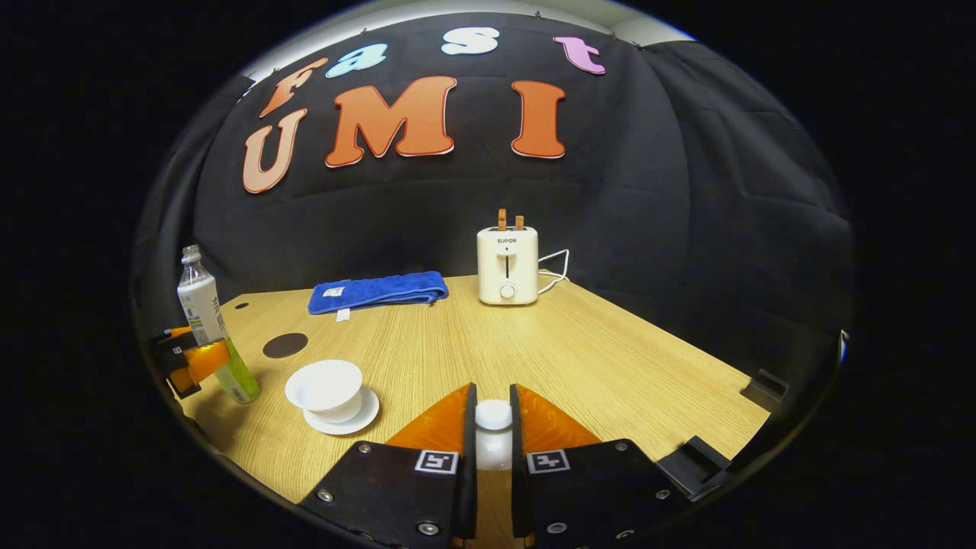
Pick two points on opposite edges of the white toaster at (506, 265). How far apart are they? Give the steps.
True size ≈ 12.5 cm
Edge pixels: (478, 265), (537, 265)
Size in the image = 537 − 478 = 59 px
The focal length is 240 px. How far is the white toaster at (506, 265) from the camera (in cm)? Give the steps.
Distance from the camera = focal length × true size ÷ size in the image = 240 × 12.5 ÷ 59 = 50.8 cm
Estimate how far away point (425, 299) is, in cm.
55.8
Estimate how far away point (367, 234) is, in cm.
65.4
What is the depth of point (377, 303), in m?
0.536
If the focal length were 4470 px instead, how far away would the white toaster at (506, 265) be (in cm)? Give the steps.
Distance from the camera = focal length × true size ÷ size in the image = 4470 × 12.5 ÷ 59 = 947.0 cm
